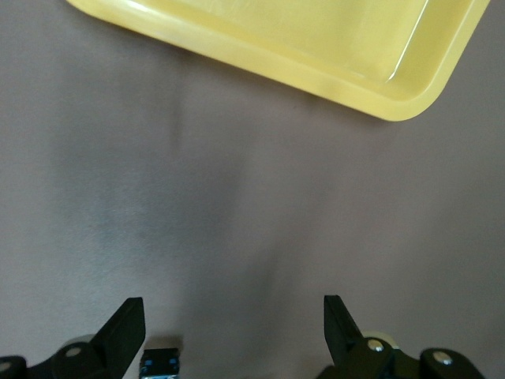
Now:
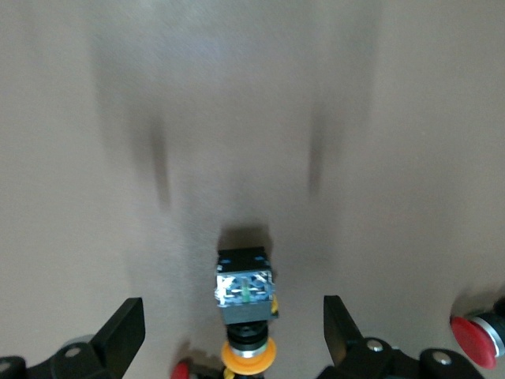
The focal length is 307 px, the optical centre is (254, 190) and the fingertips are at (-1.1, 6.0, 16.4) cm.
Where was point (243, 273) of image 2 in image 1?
[160, 376]
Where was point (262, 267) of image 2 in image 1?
[173, 372]
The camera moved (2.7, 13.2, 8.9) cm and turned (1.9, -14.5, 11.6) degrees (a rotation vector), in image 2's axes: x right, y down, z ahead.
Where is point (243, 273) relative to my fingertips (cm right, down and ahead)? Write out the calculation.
In image 1: (160, 376)
Lens distortion: small
With the camera's turn undone = (160, 376) rotated by (-1.9, 14.5, -11.6) degrees = (278, 392)
Disparity in y = 392 − 273 = 119 px
Pixels from centre = 392 − 190 = 202 px
Depth = (focal length × move down − pixels from centre × move ahead) ÷ disparity = (307 × 13.2 − 202 × 8.9) ÷ 119 = (4052.4 − 1797.8) ÷ 119 = 2254.6 ÷ 119 = 18.9 cm
Right of the camera = (x − centre x) × depth ÷ focal length = (243 − 254) × 18.9 ÷ 307 = -0.7 cm
Down from the camera = (y − centre y) × depth ÷ focal length = (273 − 190) × 18.9 ÷ 307 = 5.1 cm
From the fingertips = (right, down, depth) − fingertips = (-0.7, 5.1, 18.9) − (-1.1, 6.0, 16.4) = (0.4, -0.9, 2.5) cm
Between the fingers? no
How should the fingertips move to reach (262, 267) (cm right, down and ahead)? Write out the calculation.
In image 1: (173, 372)
Lens distortion: small
With the camera's turn undone = (173, 372) rotated by (-1.9, 14.5, -11.6) degrees = (290, 387)
Disparity in y = 387 − 267 = 120 px
Pixels from centre = 387 − 190 = 197 px
Depth = (focal length × move down − pixels from centre × move ahead) ÷ disparity = (307 × 13.2 − 197 × 8.9) ÷ 120 = (4052.4 − 1753.3) ÷ 120 = 2299.1 ÷ 120 = 19.2 cm
Right of the camera = (x − centre x) × depth ÷ focal length = (262 − 254) × 19.2 ÷ 307 = 0.5 cm
Down from the camera = (y − centre y) × depth ÷ focal length = (267 − 190) × 19.2 ÷ 307 = 4.8 cm
From the fingertips = (right, down, depth) − fingertips = (0.5, 4.8, 19.2) − (-1.1, 6.0, 16.4) = (1.6, -1.2, 2.8) cm
Between the fingers? no
